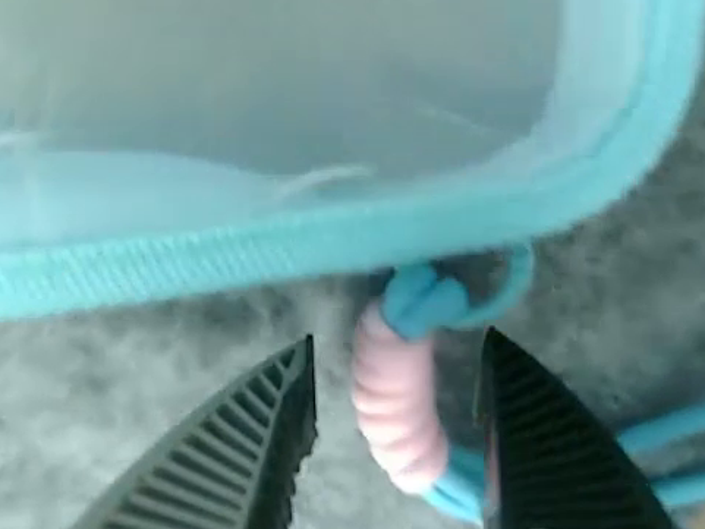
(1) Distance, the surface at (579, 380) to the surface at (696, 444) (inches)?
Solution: 1.5 in
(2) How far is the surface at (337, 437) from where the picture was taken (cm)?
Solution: 15.8 cm
